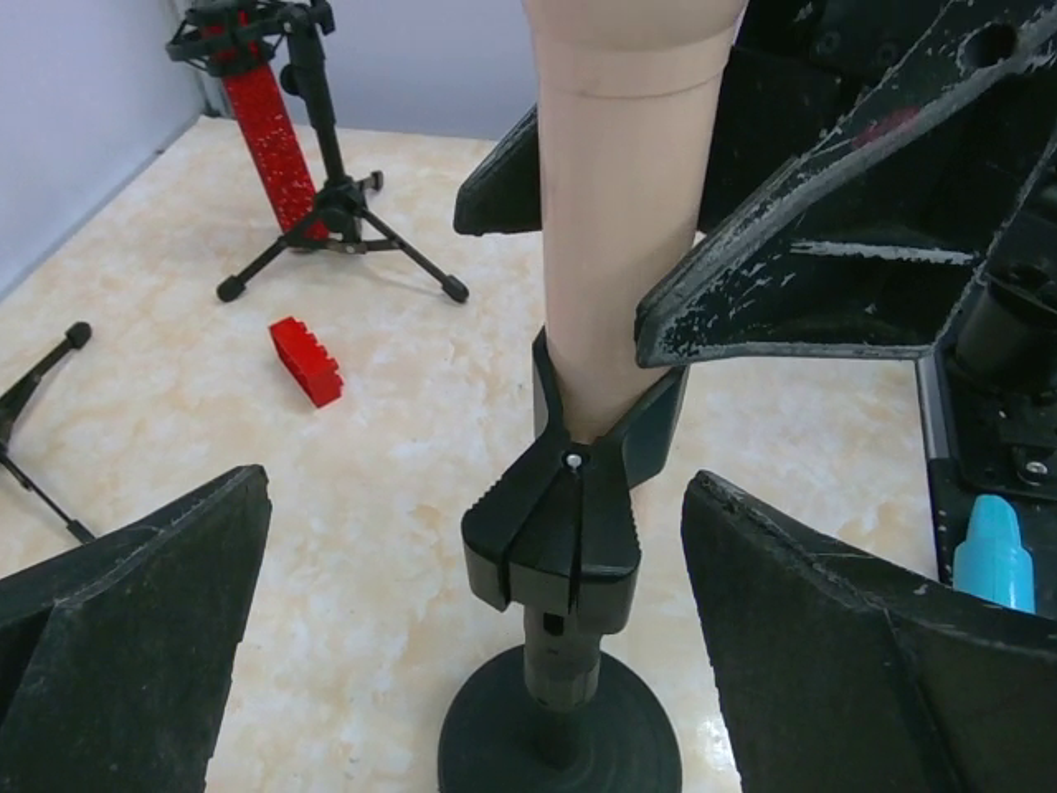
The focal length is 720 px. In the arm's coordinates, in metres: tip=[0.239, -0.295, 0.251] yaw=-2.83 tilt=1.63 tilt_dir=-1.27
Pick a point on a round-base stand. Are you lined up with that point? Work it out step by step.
Round-base stand: pixel (521, 747)
Where the gripper would land if lowered vertically: (474, 524)
Error right in the picture ≈ -0.002 m
Error up in the picture ≈ 0.019 m (as if seen from straight overhead; perspective puts the point's pixel below the landing spot)
Picture right, in the arm's axes = (cos(yaw), sin(yaw)) = (cos(-2.83), sin(-2.83)) = (-0.952, -0.307)
Picture up, in the arm's axes = (-sin(yaw), cos(yaw)) = (0.307, -0.952)
Move = error right · picture right + error up · picture up = -0.002 · (-0.952, -0.307) + 0.019 · (0.307, -0.952) = (0.008, -0.017) m
Target = tip + move = (0.239, -0.295) + (0.008, -0.017) = (0.247, -0.312) m
Length of the move = √(0.008² + (-0.017)²) = 0.019 m
Lined up (within 0.02 m)? 0.019 < 0.02, so yes
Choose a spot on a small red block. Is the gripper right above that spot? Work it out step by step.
Small red block: pixel (303, 354)
Where the gripper would land if lowered vertically: (474, 524)
Error right in the picture ≈ -0.134 m
Error up in the picture ≈ 0.265 m
Picture right, in the arm's axes = (cos(yaw), sin(yaw)) = (cos(-2.83), sin(-2.83)) = (-0.952, -0.307)
Picture up, in the arm's axes = (-sin(yaw), cos(yaw)) = (0.307, -0.952)
Move = error right · picture right + error up · picture up = -0.134 · (-0.952, -0.307) + 0.265 · (0.307, -0.952) = (0.209, -0.211) m
Target = tip + move = (0.239, -0.295) + (0.209, -0.211) = (0.448, -0.506) m
Length of the move = √(0.209² + (-0.211)²) = 0.297 m
Lined up (within 0.02 m)? 0.297 ≥ 0.02, so no
